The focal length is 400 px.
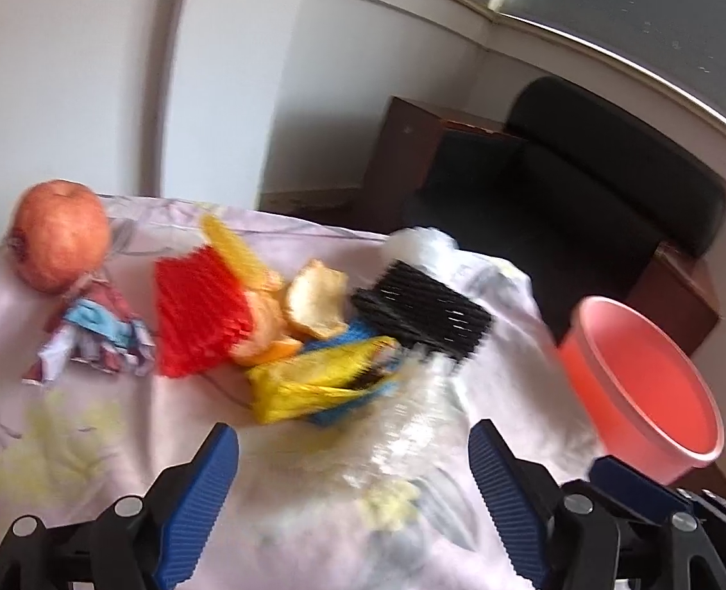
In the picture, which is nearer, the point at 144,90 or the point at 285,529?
the point at 285,529

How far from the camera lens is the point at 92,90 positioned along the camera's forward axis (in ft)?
2.14

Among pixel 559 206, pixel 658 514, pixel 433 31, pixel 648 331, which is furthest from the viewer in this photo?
pixel 433 31

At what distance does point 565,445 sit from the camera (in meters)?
0.25

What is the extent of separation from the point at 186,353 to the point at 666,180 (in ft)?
4.25

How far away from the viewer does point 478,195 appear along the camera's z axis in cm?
106.6

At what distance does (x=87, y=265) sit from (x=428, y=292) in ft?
0.83

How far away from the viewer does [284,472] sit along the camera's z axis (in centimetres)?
18.9

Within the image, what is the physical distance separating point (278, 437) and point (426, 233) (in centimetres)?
20.1

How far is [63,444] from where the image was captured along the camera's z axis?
151 mm

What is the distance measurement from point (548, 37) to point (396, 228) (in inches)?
41.56

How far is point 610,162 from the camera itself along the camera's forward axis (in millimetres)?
1012

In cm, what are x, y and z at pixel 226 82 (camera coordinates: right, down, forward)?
(-30.1, -48.5, 76.2)

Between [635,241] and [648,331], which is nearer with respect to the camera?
[648,331]

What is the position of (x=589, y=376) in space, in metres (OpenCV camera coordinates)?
(0.191, 0.065, 0.289)

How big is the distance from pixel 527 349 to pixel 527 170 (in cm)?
101.0

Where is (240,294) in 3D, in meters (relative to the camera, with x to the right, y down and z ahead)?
(-0.072, -0.001, 0.226)

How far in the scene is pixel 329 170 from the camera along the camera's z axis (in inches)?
56.39

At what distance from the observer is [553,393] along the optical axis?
28.7cm

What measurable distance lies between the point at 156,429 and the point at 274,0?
34.98 inches

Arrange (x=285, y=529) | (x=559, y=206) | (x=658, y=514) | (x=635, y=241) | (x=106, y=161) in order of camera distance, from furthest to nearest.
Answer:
(x=559, y=206)
(x=635, y=241)
(x=106, y=161)
(x=285, y=529)
(x=658, y=514)

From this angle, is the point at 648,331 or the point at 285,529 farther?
the point at 648,331

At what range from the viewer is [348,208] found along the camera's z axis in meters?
1.51
